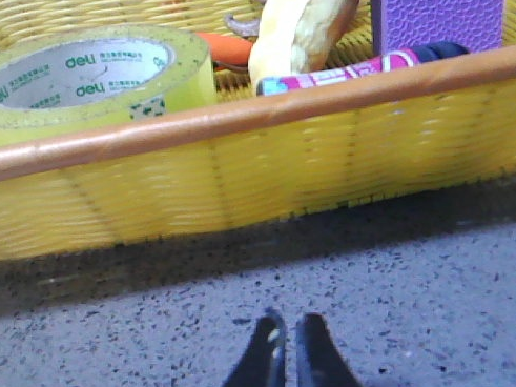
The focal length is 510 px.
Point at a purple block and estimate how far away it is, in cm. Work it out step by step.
Pixel: (437, 6)
Opposite edges: (380, 12), (503, 12)
Size in pixels = 503 - 380 = 123 px
True size ≈ 6.4 cm
Distance from the camera = focal length * true size / size in pixels = 510 * 6.4 / 123 = 26.5 cm
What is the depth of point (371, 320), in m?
0.171
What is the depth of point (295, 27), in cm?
27.6
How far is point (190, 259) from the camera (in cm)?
20.2
